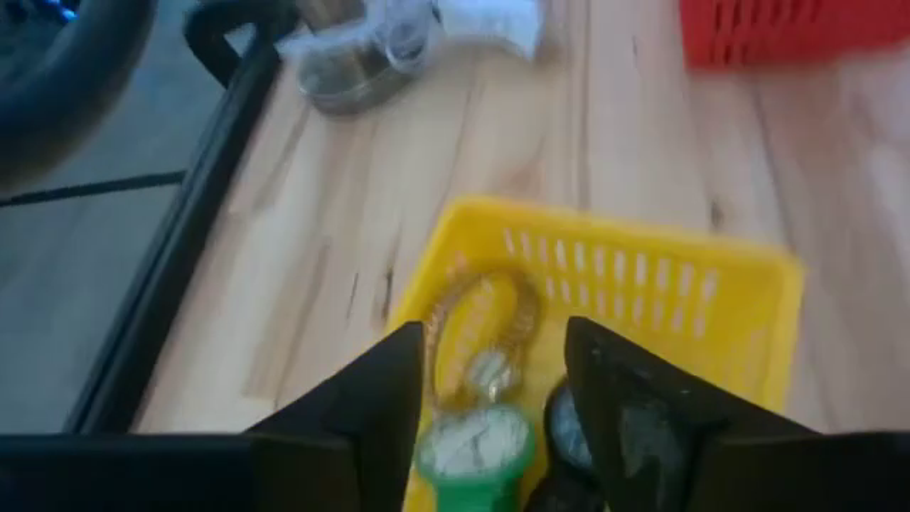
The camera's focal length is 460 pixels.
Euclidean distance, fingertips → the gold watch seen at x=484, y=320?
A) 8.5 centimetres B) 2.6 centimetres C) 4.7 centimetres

A

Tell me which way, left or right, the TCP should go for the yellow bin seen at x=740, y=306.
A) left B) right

B

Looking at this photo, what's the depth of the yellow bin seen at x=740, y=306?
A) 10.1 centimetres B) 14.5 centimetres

B

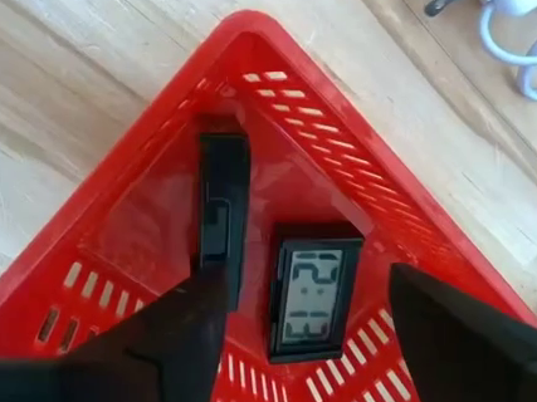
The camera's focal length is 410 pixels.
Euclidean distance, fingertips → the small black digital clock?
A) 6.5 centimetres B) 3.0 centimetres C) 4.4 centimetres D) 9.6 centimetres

A

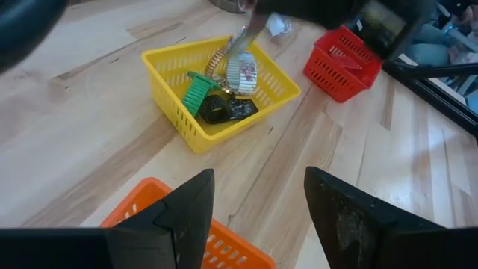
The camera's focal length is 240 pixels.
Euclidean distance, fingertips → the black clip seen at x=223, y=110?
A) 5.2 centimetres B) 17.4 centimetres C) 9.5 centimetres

B

